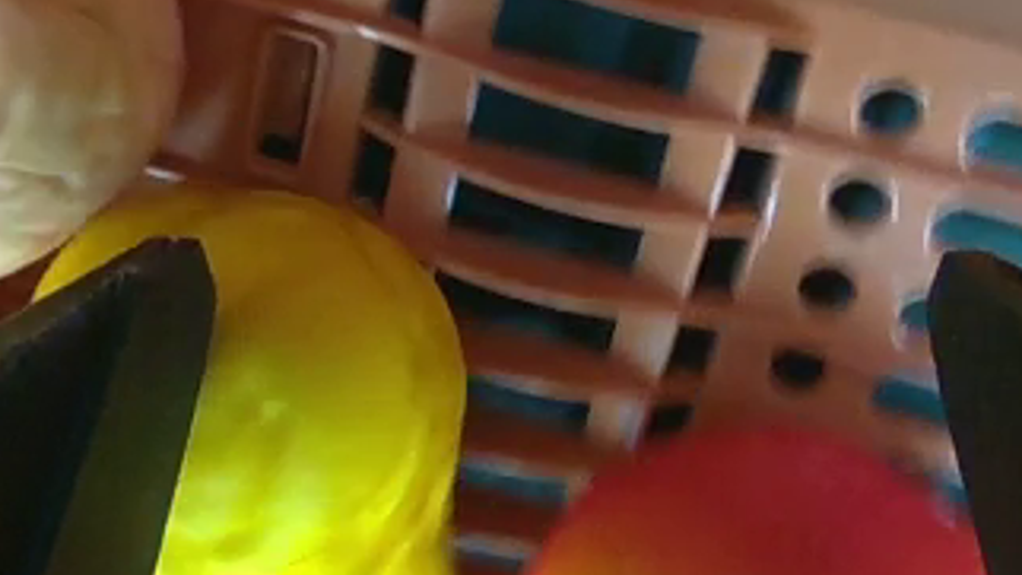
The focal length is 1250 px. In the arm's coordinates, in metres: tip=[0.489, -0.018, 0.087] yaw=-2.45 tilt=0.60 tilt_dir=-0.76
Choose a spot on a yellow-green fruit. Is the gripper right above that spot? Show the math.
Yellow-green fruit: pixel (309, 551)
Where the gripper would land: (587, 196)
Gap right in the picture ≈ -0.031 m
Gap up in the picture ≈ -0.033 m
Picture right, in the arm's axes = (cos(yaw), sin(yaw)) = (cos(-2.45), sin(-2.45)) = (-0.770, -0.638)
Picture up, in the arm's axes = (-sin(yaw), cos(yaw)) = (0.638, -0.770)
Move = gap right · picture right + gap up · picture up = -0.031 · (-0.770, -0.638) + (-0.033) · (0.638, -0.770) = (0.003, 0.045) m
New position = tip + move = (0.489, -0.018) + (0.003, 0.045) = (0.492, 0.027) m
Length of the move = √(0.003² + 0.045²) = 0.045 m
Lined up (within 0.02 m)? 0.045 ≥ 0.02, so no
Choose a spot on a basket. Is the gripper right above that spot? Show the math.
Basket: pixel (696, 7)
Where the gripper would land: (587, 196)
Gap right in the picture ≈ 0.015 m
Gap up in the picture ≈ 0.026 m
Picture right, in the arm's axes = (cos(yaw), sin(yaw)) = (cos(-2.45), sin(-2.45)) = (-0.770, -0.638)
Picture up, in the arm's axes = (-sin(yaw), cos(yaw)) = (0.638, -0.770)
Move = gap right · picture right + gap up · picture up = 0.015 · (-0.770, -0.638) + 0.026 · (0.638, -0.770) = (0.005, -0.030) m
New position = tip + move = (0.489, -0.018) + (0.005, -0.030) = (0.494, -0.048) m
Length of the move = √(0.005² + (-0.030)²) = 0.030 m
Lined up (within 0.02 m)? 0.030 ≥ 0.02, so no
